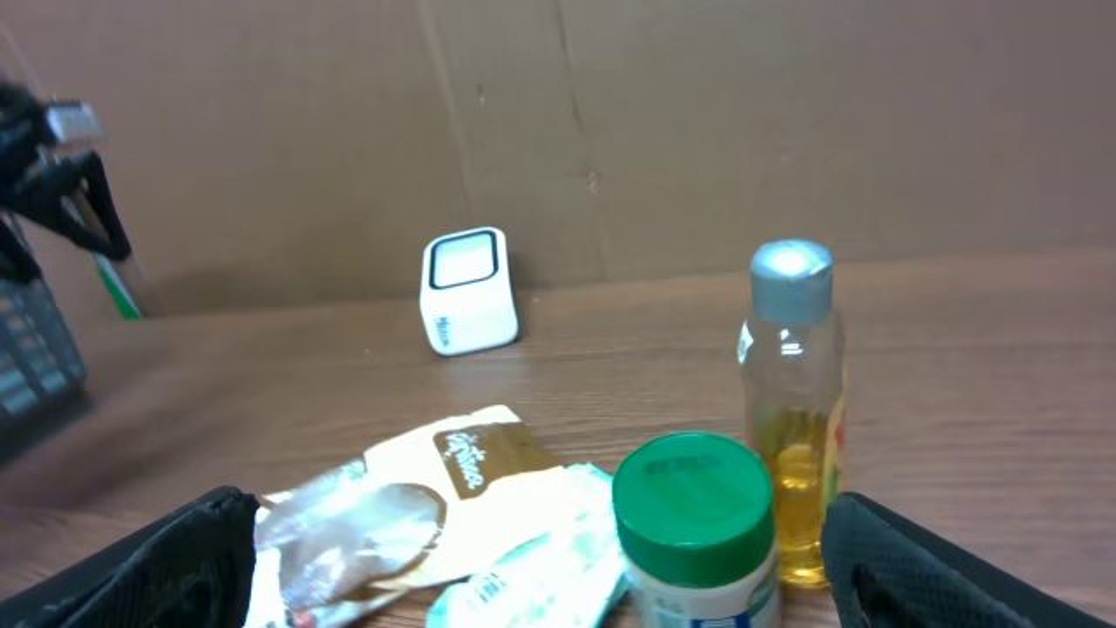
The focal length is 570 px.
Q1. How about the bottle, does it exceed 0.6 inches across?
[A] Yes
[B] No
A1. A

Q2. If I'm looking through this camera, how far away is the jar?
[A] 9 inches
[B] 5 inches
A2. A

